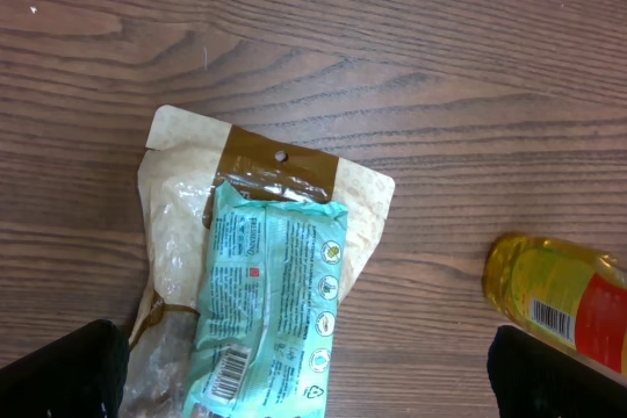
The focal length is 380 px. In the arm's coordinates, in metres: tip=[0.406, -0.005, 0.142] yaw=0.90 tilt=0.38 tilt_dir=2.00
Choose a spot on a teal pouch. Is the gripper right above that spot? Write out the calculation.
Teal pouch: pixel (269, 288)
Spot straight below the gripper: (265, 249)
Offset right in the image ≈ 0.002 m
Offset up in the image ≈ -0.020 m
Image right, in the arm's axes = (cos(yaw), sin(yaw)) = (cos(0.90), sin(0.90)) = (0.622, 0.783)
Image up, in the arm's axes = (-sin(yaw), cos(yaw)) = (-0.783, 0.622)
Move = offset right · image right + offset up · image up = 0.002 · (0.622, 0.783) + (-0.020) · (-0.783, 0.622) = (0.017, -0.011) m
New position = tip + move = (0.406, -0.005) + (0.017, -0.011) = (0.423, -0.016) m
Length of the move = √(0.017² + (-0.011)²) = 0.02025 m
Lined up (within 0.02 m)? 0.02025 ≥ 0.02, so no
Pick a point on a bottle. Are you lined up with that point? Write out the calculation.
Bottle: pixel (592, 308)
Spot straight below the gripper: (265, 249)
Offset right in the image ≈ 0.170 m
Offset up in the image ≈ -0.028 m
Image right, in the arm's axes = (cos(yaw), sin(yaw)) = (cos(0.90), sin(0.90)) = (0.622, 0.783)
Image up, in the arm's axes = (-sin(yaw), cos(yaw)) = (-0.783, 0.622)
Move = offset right · image right + offset up · image up = 0.170 · (0.622, 0.783) + (-0.028) · (-0.783, 0.622) = (0.128, 0.116) m
New position = tip + move = (0.406, -0.005) + (0.128, 0.116) = (0.534, 0.111) m
Length of the move = √(0.128² + 0.116²) = 0.173 m
Lined up (within 0.02 m)? 0.173 ≥ 0.02, so no
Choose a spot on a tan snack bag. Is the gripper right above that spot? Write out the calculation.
Tan snack bag: pixel (204, 152)
Spot straight below the gripper: (265, 249)
Offset right in the image ≈ -0.032 m
Offset up in the image ≈ 0.051 m
Image right, in the arm's axes = (cos(yaw), sin(yaw)) = (cos(0.90), sin(0.90)) = (0.622, 0.783)
Image up, in the arm's axes = (-sin(yaw), cos(yaw)) = (-0.783, 0.622)
Move = offset right · image right + offset up · image up = -0.032 · (0.622, 0.783) + 0.051 · (-0.783, 0.622) = (-0.060, 0.007) m
New position = tip + move = (0.406, -0.005) + (-0.060, 0.007) = (0.346, 0.002) m
Length of the move = √((-0.060)² + 0.007²) = 0.060 m
Lined up (within 0.02 m)? 0.060 ≥ 0.02, so no
